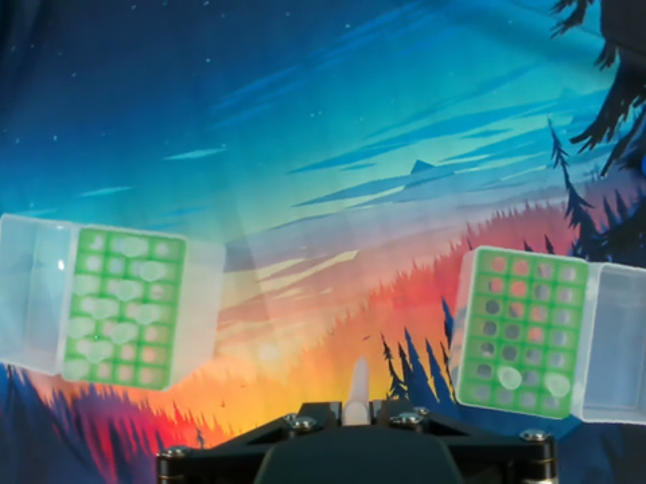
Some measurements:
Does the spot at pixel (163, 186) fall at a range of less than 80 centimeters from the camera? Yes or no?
yes
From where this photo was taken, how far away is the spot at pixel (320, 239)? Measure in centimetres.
About 62.0 centimeters from the camera.
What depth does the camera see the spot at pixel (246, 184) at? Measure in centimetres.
I'd estimate 63.0 centimeters.
